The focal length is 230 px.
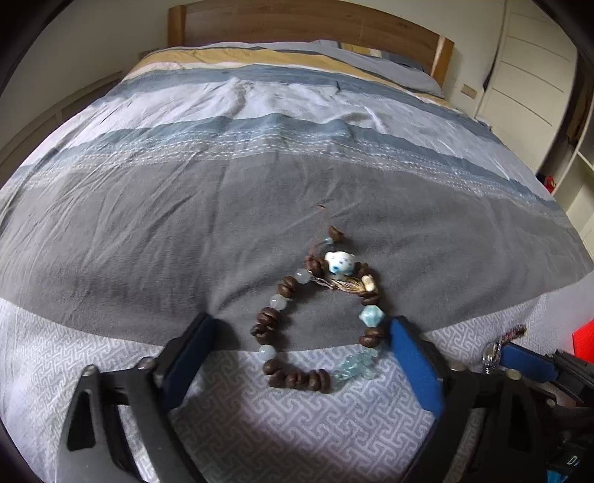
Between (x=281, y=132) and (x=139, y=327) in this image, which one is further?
(x=281, y=132)

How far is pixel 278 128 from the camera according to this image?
224 millimetres

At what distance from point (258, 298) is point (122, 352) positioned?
0.074 metres

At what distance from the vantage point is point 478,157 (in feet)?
1.112

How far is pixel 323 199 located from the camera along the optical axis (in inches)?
6.07

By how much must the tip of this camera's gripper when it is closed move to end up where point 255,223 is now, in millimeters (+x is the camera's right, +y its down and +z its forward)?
(-27, -52, 1)

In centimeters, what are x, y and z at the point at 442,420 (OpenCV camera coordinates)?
(3.8, 4.5, 4.1)

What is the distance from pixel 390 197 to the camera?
0.560ft

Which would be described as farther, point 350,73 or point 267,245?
point 350,73

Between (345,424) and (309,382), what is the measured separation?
0.025 meters

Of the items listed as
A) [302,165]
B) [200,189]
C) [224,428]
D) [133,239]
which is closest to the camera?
[224,428]

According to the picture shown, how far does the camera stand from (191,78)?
481 millimetres

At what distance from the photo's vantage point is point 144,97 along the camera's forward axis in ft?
1.133

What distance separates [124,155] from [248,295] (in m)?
0.215

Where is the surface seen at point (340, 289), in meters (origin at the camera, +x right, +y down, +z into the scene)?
(0.020, 0.018, 0.112)

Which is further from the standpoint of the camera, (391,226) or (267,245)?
(391,226)

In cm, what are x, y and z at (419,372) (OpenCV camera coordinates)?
(4.5, 4.6, 7.1)

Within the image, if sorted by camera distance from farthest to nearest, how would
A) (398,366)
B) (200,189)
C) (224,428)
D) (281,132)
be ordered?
(281,132) > (200,189) > (398,366) > (224,428)

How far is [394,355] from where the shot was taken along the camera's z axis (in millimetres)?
94

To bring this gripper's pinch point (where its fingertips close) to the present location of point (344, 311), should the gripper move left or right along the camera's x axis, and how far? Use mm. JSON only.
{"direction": "right", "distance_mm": 21}

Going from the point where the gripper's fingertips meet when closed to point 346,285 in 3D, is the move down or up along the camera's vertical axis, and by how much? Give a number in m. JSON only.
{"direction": "up", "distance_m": 0.019}

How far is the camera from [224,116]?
24.1 cm

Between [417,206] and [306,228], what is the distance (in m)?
0.103

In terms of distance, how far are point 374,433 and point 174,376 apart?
0.269 ft

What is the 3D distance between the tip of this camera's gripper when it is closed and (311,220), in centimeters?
5.6

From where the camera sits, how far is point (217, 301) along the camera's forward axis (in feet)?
0.328

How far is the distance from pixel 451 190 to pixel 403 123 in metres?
0.220
